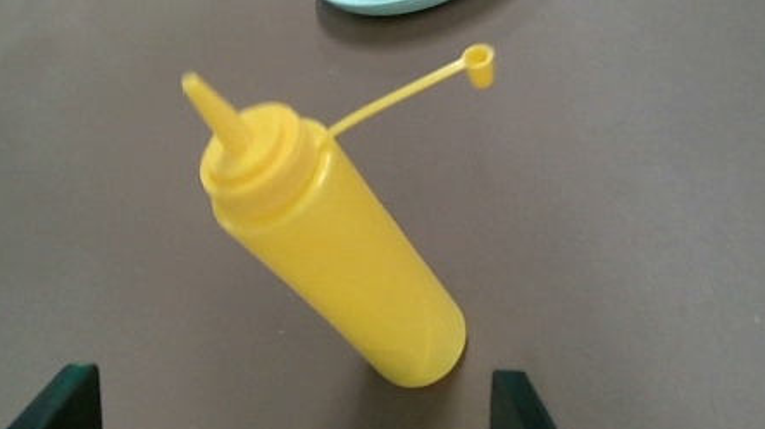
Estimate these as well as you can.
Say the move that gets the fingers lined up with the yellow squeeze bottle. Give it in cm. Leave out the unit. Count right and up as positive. (-0.7, 4.1)
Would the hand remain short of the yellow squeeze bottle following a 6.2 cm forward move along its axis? Nope
